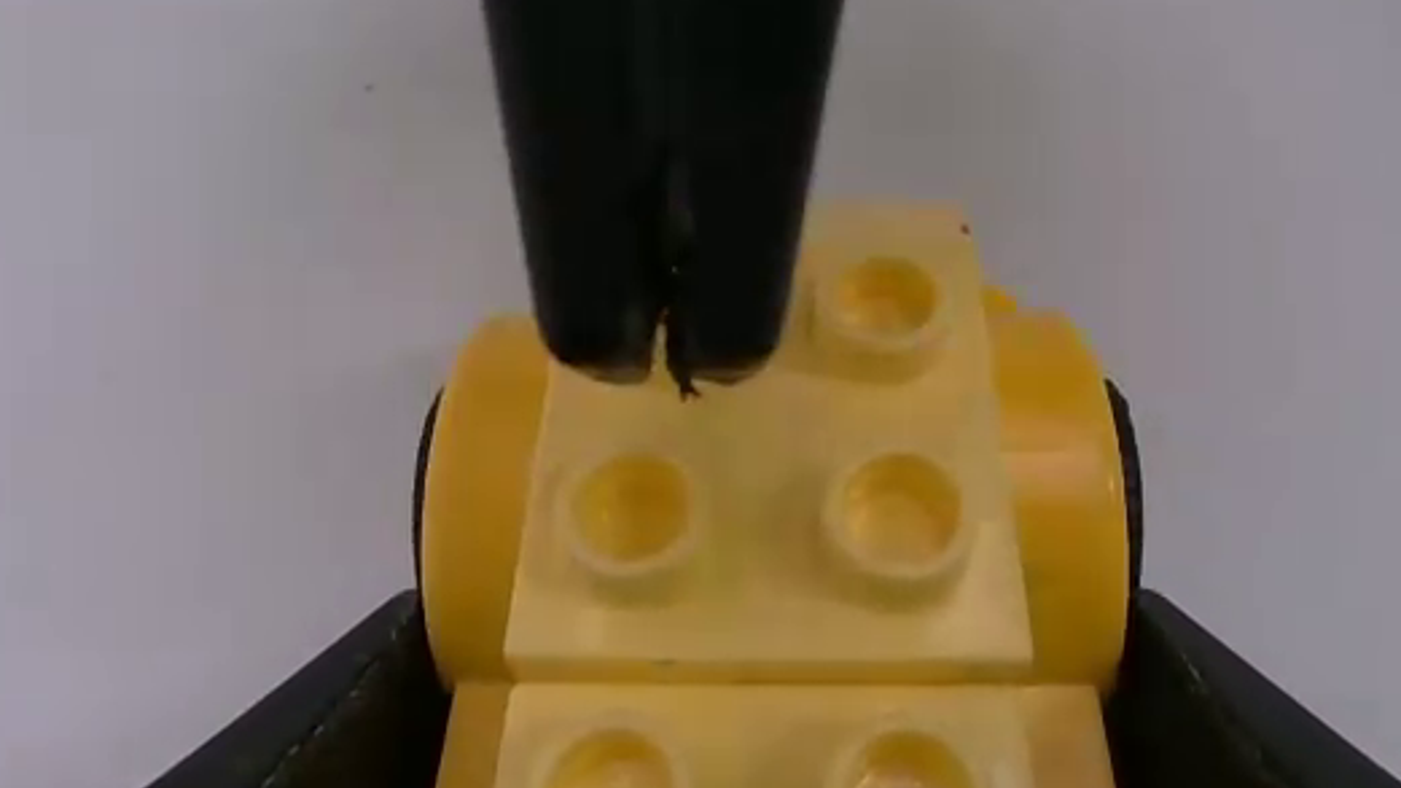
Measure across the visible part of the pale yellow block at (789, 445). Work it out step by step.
True span ≈ 3.1 cm
Edges: (539, 445), (998, 445)
Span in pixels = 998 - 539 = 459 px
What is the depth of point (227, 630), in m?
0.10
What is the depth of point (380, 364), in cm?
12.5
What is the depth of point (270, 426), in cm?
12.0
